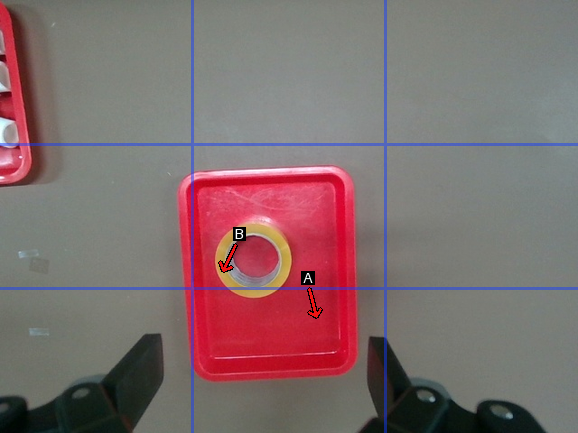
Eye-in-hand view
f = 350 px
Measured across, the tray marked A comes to 26.7 cm.
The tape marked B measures 11.2 cm across.
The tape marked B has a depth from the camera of 51.5 cm.
